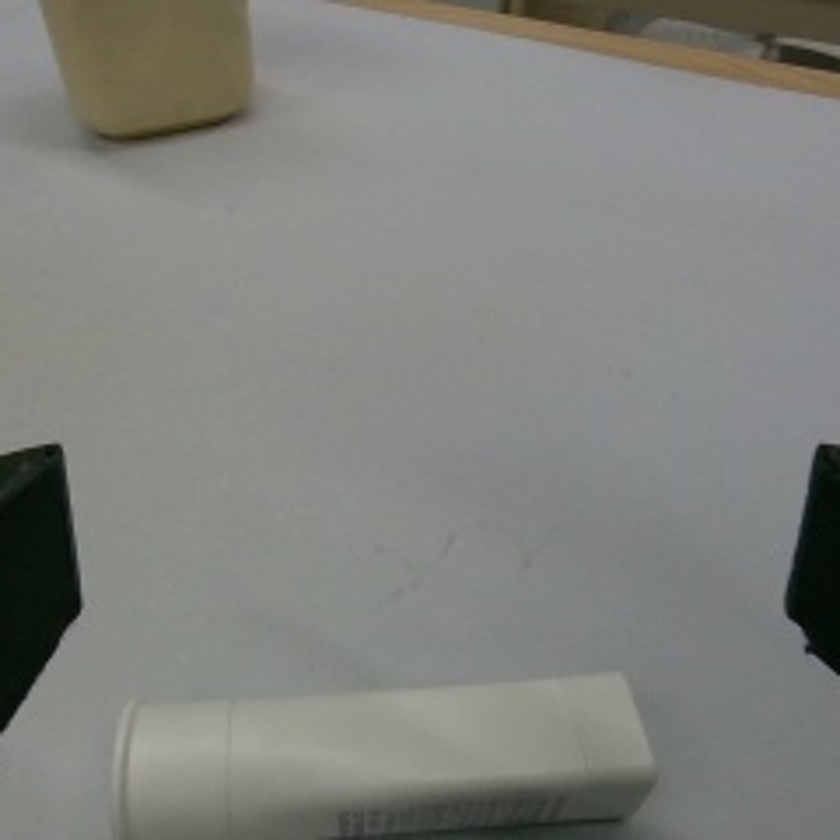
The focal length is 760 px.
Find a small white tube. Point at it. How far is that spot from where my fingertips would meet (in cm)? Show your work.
Where the fingertips would meet: pixel (423, 463), depth: about 11.2 cm
Small white tube: pixel (383, 754), depth: about 12.7 cm
Forward = object depth - fingertip depth = 12.7 - 11.2 = 1.5 cm
Right of the fingertips: about -0.5 cm
Down from the fingertips: about 5.0 cm
Distance = sqrt(forward^2 + right^2 + down^2) = sqrt(1.5^2 + (-0.5)^2 + 5.0^2) = 5.2 cm
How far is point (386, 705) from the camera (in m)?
0.134
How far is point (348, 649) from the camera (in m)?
0.160
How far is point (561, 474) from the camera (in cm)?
19.3
